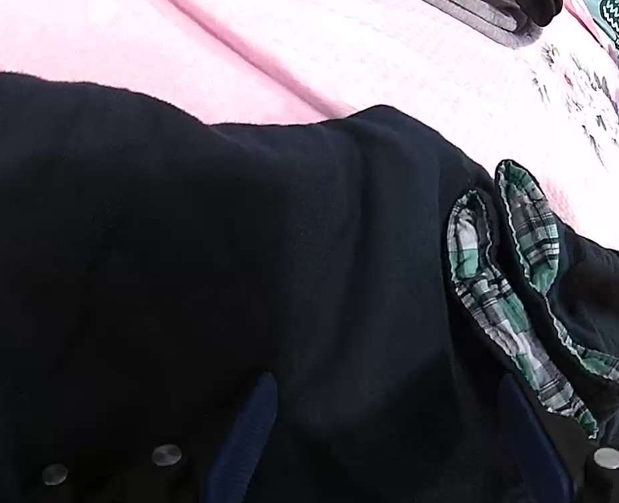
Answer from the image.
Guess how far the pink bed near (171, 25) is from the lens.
0.163 m
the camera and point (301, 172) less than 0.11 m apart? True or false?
false
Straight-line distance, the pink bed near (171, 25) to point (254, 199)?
0.109 m
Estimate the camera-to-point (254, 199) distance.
0.124 m
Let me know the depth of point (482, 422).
0.129 m
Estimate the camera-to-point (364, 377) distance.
0.124 m
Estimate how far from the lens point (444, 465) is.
0.119 m
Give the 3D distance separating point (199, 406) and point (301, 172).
0.079 m
